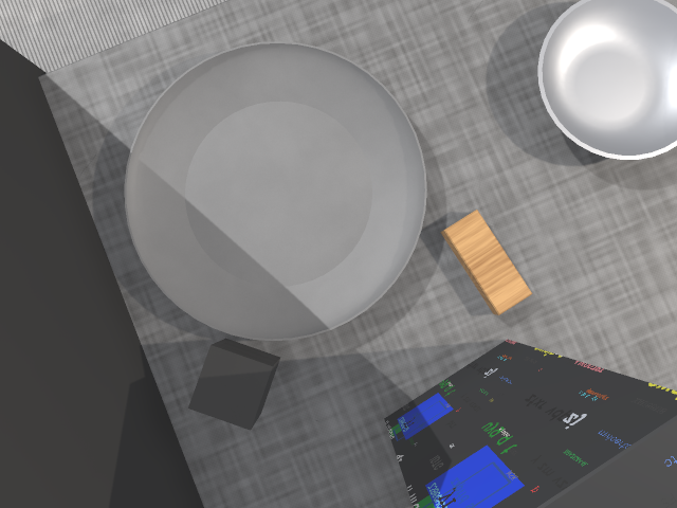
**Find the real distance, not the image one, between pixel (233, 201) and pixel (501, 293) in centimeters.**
19.6

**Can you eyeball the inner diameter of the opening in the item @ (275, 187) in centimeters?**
20.2

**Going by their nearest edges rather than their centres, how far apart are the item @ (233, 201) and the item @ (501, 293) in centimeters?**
1.7

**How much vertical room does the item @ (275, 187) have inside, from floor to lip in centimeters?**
1.7

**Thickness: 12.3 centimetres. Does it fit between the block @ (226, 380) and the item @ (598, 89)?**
yes

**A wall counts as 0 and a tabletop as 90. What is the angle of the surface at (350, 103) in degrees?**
69

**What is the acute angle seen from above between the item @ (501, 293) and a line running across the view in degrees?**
58

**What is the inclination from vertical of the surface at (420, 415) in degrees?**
0

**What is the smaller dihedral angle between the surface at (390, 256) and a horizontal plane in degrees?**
27

